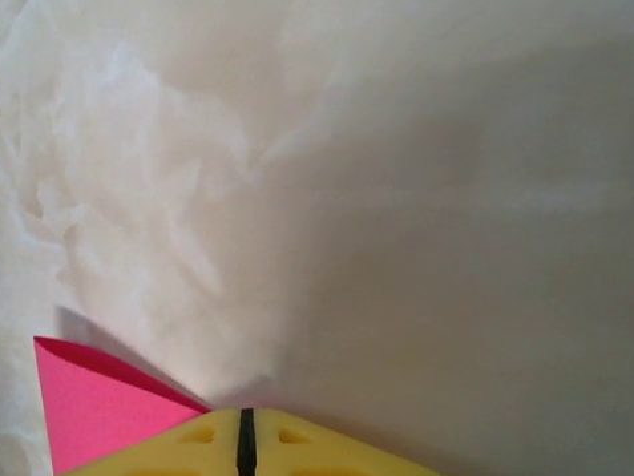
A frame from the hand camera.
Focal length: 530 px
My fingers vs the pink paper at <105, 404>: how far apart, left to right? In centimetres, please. Close to 3.5 centimetres left.
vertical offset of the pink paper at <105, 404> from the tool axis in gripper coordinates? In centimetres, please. Move the gripper 2.1 centimetres down.
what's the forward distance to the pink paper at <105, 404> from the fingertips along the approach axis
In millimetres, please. Estimated 30 millimetres.
